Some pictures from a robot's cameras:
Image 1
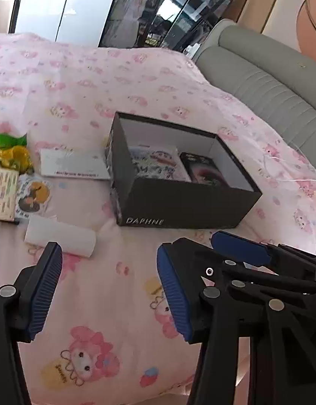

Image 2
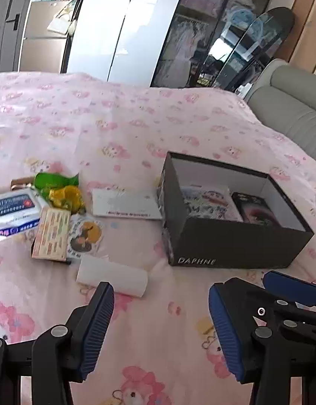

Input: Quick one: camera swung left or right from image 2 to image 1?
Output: right
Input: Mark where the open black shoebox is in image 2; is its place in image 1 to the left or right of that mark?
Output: left
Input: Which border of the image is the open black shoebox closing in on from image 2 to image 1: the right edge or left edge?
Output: left edge
